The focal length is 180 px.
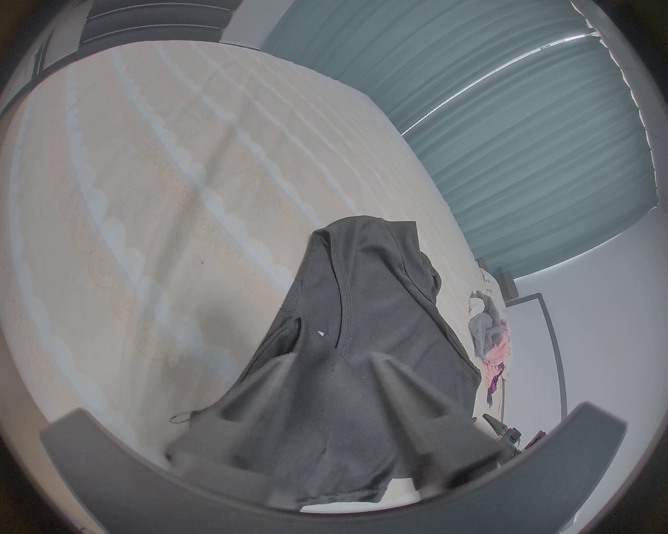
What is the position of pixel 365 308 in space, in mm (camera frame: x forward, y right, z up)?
(197, 35, -46)

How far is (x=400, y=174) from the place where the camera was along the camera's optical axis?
1.603ft

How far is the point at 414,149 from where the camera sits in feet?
3.889

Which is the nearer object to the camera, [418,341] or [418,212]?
[418,341]

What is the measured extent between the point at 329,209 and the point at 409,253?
0.157m

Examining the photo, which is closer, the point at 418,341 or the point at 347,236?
the point at 347,236

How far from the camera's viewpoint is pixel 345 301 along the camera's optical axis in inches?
7.05

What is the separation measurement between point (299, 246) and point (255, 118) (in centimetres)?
18.4

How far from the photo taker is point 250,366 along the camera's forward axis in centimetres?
10.8

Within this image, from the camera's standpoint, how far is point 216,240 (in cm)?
11.9

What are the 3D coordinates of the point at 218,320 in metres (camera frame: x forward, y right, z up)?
(0.105, -0.075, -0.035)

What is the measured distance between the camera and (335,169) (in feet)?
0.834

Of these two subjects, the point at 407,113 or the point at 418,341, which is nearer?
the point at 418,341

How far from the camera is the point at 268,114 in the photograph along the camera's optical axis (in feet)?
0.663

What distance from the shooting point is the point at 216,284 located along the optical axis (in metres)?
0.111

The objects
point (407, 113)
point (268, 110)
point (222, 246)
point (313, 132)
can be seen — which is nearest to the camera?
point (222, 246)

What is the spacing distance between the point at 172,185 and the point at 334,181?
195 mm

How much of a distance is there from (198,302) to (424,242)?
0.434 m

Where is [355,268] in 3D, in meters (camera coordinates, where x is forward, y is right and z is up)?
(0.207, 0.024, -0.002)

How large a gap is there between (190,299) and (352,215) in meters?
0.205

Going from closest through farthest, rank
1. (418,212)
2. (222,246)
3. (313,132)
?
1. (222,246)
2. (313,132)
3. (418,212)

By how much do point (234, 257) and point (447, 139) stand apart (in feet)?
5.153

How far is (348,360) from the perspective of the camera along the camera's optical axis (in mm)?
113
